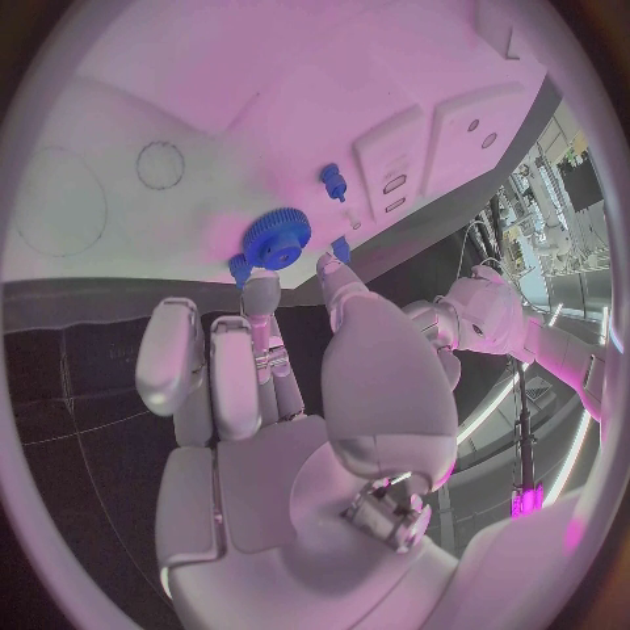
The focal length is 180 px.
How far off is the blue toothed gear seen at (274,242) from whoever took this picture?

~0.134 m

Determine whether the blue toothed gear seen at (274,242) is narrower than 0.1 m. Return a boolean.

true

